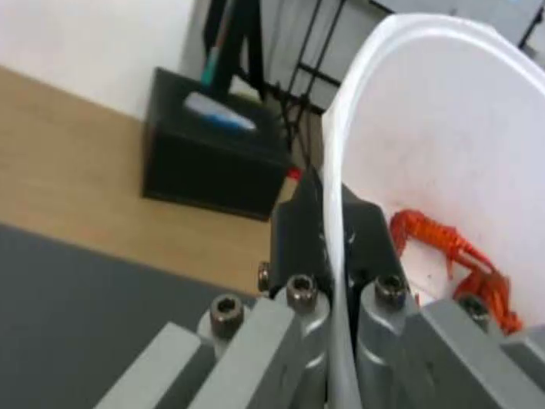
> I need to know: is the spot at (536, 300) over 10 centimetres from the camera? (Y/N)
Y
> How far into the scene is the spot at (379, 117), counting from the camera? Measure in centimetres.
Looks like 19.4 centimetres.
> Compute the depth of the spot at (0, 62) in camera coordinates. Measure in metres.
That's 0.564 metres.
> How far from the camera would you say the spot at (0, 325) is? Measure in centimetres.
Roughly 34.8 centimetres from the viewpoint.
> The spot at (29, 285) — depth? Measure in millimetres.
About 381 millimetres from the camera.
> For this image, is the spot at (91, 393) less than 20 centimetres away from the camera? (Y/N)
N
